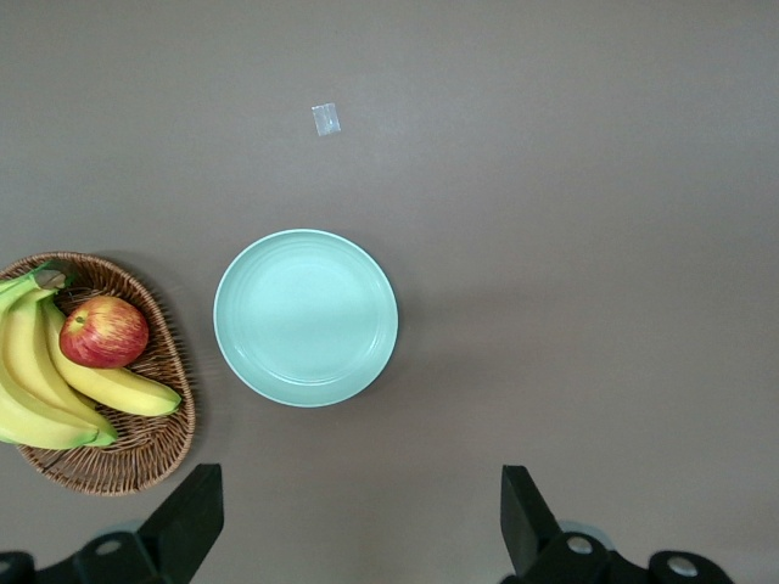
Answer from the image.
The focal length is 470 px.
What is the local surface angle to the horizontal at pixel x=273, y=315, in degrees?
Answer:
3 degrees
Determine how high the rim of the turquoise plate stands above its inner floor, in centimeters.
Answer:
1.9 centimetres
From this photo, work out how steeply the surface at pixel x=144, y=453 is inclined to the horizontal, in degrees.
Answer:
21 degrees
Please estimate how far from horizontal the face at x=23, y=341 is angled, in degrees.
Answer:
39 degrees
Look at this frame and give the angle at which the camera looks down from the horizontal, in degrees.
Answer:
80 degrees
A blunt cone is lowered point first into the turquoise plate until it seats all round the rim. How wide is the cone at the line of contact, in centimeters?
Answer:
18.7 centimetres
